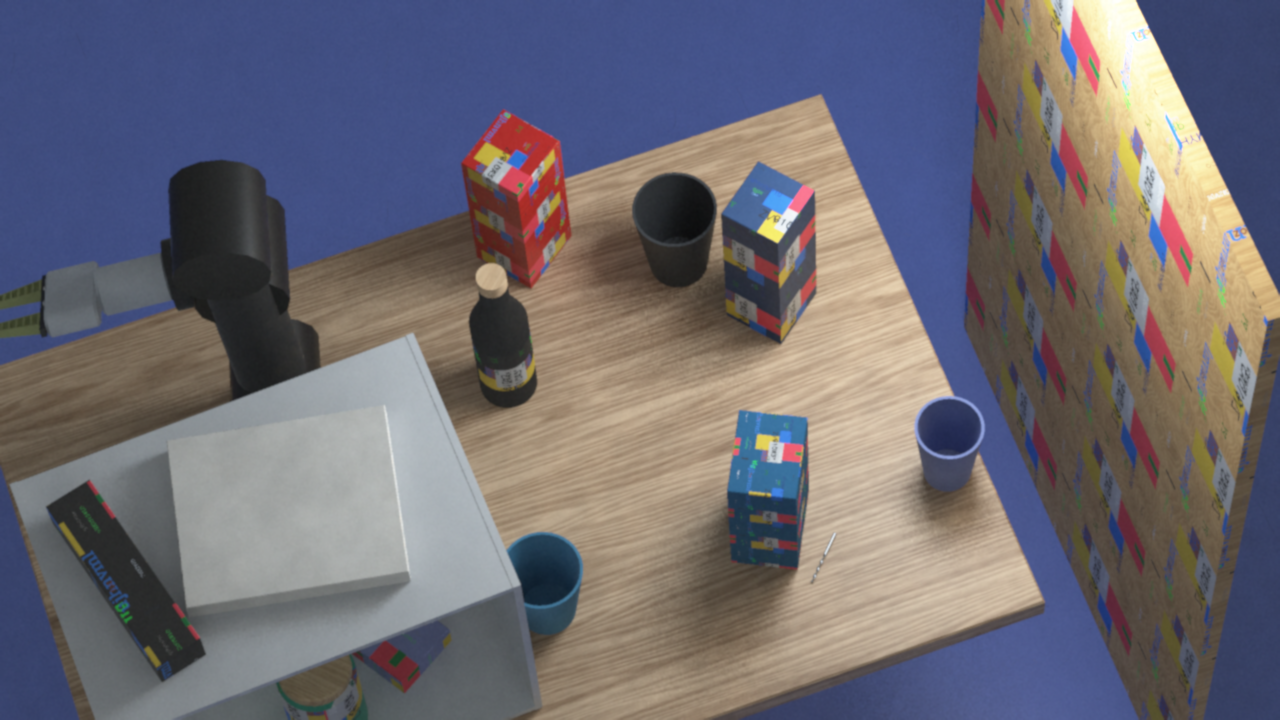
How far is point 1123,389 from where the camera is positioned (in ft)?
13.828

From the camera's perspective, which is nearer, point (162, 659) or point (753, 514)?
point (162, 659)

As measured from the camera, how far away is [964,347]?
193.60 inches

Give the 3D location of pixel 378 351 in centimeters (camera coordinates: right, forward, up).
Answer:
(-25.1, 383.8, 0.8)

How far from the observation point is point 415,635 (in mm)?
3987

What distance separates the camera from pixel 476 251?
4.208 meters

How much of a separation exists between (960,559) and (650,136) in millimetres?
1185

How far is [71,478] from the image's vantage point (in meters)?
3.791

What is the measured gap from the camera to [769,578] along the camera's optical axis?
4.038 m

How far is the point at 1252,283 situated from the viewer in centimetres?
360.4

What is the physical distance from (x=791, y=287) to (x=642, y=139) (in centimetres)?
102.0

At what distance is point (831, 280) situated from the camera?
4190 mm

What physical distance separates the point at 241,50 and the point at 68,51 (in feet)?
0.738

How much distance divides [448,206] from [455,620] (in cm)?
111.5

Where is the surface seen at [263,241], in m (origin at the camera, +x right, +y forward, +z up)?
(-0.351, 3.735, 0.110)

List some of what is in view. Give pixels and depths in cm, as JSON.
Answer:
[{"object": "jar", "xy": [325, 693], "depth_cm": 384.8}, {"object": "box", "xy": [769, 252], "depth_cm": 399.1}]

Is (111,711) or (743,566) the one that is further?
(743,566)
